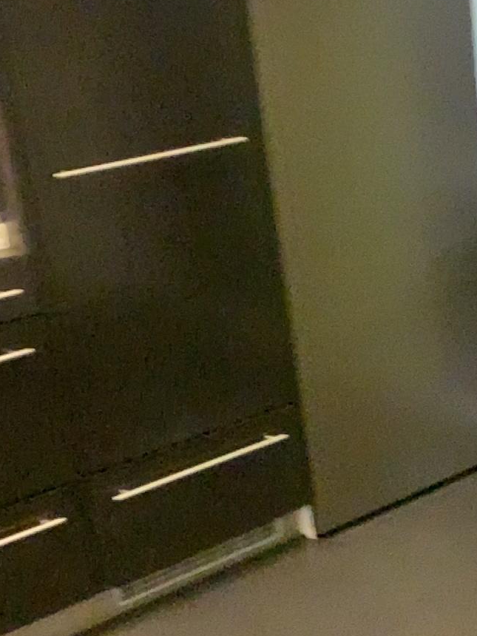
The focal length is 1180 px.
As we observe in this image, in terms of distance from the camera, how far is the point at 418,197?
3003 mm

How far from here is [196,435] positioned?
9.11ft

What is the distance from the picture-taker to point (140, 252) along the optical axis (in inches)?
103

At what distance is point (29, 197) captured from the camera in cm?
246

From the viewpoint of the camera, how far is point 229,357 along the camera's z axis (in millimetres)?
2789

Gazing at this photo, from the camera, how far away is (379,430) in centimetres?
307

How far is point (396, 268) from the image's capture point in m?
3.00

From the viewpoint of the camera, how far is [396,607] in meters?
2.63

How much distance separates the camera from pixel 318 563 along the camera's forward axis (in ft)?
9.46

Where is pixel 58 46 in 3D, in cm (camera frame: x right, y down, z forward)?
(-37, -55, 243)

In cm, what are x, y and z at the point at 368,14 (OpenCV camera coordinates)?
(31, -74, 283)
